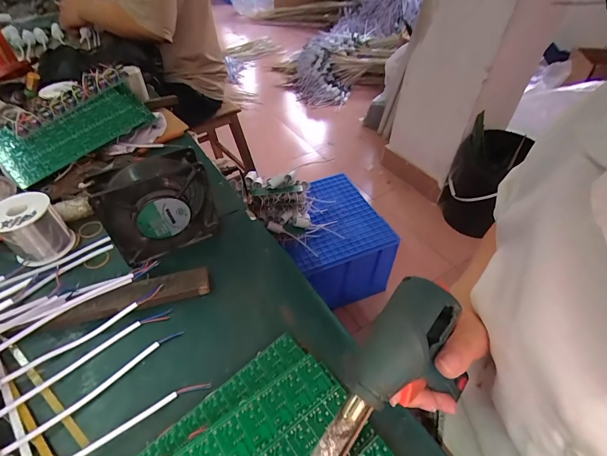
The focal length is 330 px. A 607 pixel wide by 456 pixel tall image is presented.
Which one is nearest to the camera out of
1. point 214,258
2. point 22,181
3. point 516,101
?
point 214,258

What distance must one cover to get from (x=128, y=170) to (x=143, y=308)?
0.519ft

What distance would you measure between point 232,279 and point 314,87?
7.312ft

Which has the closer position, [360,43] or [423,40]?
[423,40]

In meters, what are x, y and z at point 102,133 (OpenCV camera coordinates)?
(-0.321, -0.151, 0.535)

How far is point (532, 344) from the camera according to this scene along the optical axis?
0.702ft

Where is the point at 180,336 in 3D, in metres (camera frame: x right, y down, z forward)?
(-0.132, 0.116, 0.359)

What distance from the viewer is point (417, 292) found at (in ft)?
0.74

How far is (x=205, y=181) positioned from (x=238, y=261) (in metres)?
0.11

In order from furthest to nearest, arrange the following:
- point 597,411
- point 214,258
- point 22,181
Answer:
point 22,181 > point 214,258 > point 597,411

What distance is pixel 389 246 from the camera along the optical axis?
108.5 centimetres

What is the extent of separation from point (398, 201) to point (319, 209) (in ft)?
2.17

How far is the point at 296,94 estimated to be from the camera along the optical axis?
2.42 meters

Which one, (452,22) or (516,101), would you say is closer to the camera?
(452,22)

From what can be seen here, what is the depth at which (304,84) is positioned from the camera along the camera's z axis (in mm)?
2384

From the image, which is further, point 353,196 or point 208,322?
point 353,196

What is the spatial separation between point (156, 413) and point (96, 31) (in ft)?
3.37

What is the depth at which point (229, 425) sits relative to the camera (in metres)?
0.27

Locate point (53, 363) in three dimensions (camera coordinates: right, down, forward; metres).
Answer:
(-0.249, 0.135, 0.333)

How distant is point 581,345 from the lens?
194 mm

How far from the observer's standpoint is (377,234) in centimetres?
110.8

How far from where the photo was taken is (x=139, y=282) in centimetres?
38.6

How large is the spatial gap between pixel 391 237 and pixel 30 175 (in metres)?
0.92
